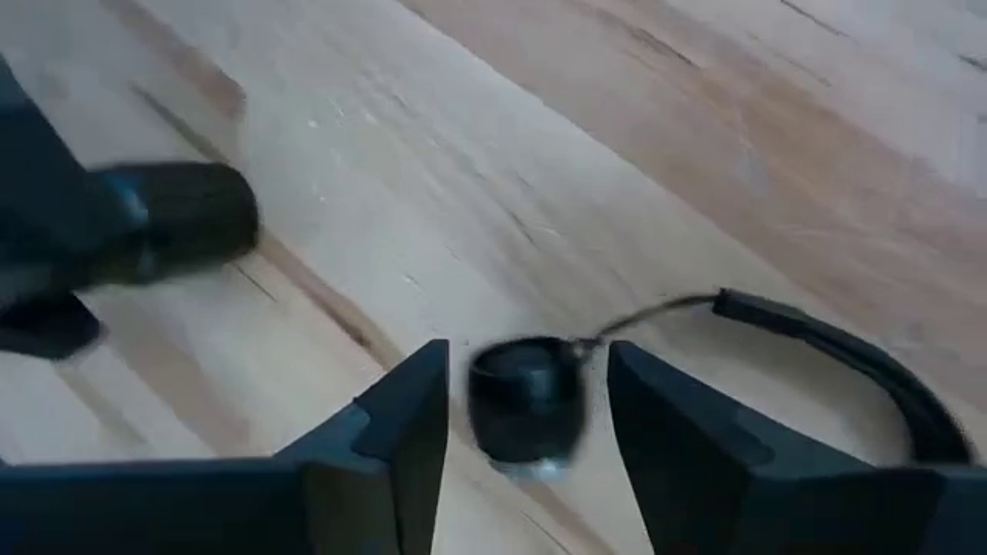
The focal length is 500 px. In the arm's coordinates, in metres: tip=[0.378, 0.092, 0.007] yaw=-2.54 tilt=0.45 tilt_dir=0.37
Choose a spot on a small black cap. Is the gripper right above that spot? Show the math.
Small black cap: pixel (523, 404)
Spot straight below the gripper: (568, 330)
Offset right in the picture ≈ -0.005 m
Offset up in the picture ≈ -0.015 m
Picture right, in the arm's axes = (cos(yaw), sin(yaw)) = (cos(-2.54), sin(-2.54)) = (-0.824, -0.566)
Picture up, in the arm's axes = (-sin(yaw), cos(yaw)) = (0.566, -0.824)
Move = offset right × picture right + offset up × picture up = -0.005 × (-0.824, -0.566) + (-0.015) × (0.566, -0.824) = (-0.004, 0.015) m
Target = tip + move = (0.378, 0.092) + (-0.004, 0.015) = (0.374, 0.107) m
Distance to move = √((-0.004)² + 0.015²) = 0.016 m
Lined up (within 0.02 m)? 0.016 < 0.02, so yes
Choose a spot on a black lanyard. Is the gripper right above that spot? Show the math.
Black lanyard: pixel (852, 352)
Spot straight below the gripper: (568, 330)
Offset right in the picture ≈ 0.061 m
Offset up in the picture ≈ 0.004 m
Picture right, in the arm's axes = (cos(yaw), sin(yaw)) = (cos(-2.54), sin(-2.54)) = (-0.824, -0.566)
Picture up, in the arm's axes = (-sin(yaw), cos(yaw)) = (0.566, -0.824)
Move = offset right × picture right + offset up × picture up = 0.061 × (-0.824, -0.566) + 0.004 × (0.566, -0.824) = (-0.048, -0.038) m
Target = tip + move = (0.378, 0.092) + (-0.048, -0.038) = (0.330, 0.054) m
Distance to move = √((-0.048)² + (-0.038)²) = 0.061 m
Lined up (within 0.02 m)? 0.061 ≥ 0.02, so no
